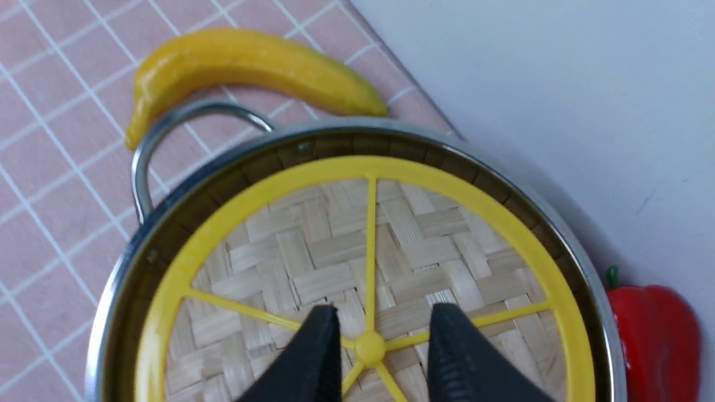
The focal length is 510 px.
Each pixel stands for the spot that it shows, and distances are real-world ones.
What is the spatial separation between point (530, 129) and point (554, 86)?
0.157ft

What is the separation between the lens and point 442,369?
0.101m

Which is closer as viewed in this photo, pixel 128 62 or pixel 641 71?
pixel 641 71

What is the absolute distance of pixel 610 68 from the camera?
257mm

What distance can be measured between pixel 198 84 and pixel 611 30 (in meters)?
0.297

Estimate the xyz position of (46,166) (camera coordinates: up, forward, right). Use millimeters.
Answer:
(34, 393, -249)

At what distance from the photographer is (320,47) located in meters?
0.456

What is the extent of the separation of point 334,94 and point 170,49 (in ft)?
0.432

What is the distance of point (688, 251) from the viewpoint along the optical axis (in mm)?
287

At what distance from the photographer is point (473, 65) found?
36.2cm

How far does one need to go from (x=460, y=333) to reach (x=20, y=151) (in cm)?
42.0

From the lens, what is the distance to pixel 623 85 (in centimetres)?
25.6

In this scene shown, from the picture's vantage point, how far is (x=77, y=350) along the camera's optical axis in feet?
1.141

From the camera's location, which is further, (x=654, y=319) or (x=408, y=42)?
(x=408, y=42)

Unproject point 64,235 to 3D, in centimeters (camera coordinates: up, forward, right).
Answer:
(-1.9, 37.5, -22.3)

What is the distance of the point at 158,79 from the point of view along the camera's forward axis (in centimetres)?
38.9

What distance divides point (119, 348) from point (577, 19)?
29.6cm

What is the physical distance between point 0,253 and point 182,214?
0.170m

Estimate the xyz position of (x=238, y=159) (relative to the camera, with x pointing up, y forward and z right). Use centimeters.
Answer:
(3.1, 31.5, -8.0)

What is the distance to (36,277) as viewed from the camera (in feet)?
1.190

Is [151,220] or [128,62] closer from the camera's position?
[151,220]
